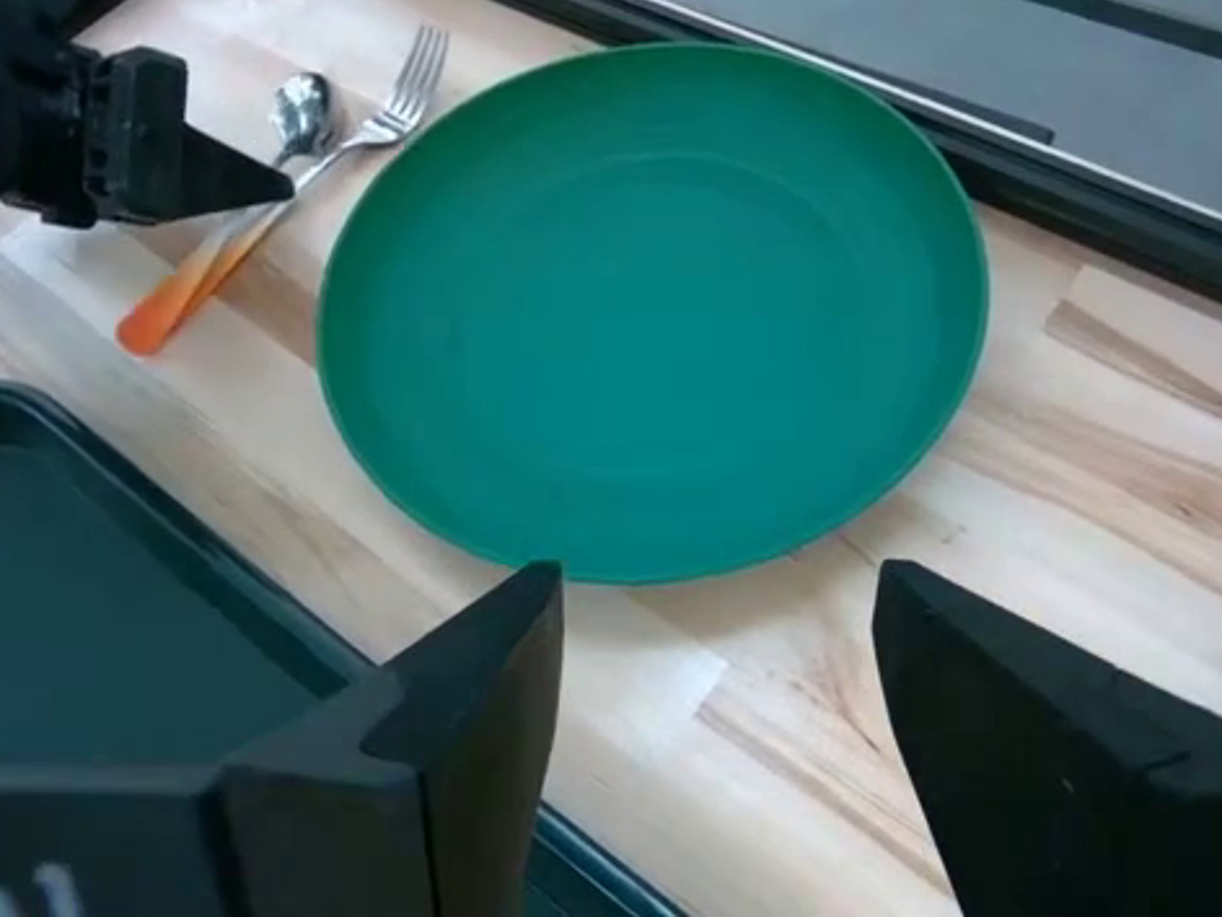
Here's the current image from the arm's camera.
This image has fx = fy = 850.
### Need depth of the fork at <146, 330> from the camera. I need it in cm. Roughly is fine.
39

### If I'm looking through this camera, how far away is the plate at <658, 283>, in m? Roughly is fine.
0.36

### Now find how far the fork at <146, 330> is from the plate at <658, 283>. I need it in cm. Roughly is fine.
24

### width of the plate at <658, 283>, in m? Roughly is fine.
0.25

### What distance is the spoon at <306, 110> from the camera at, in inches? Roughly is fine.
18

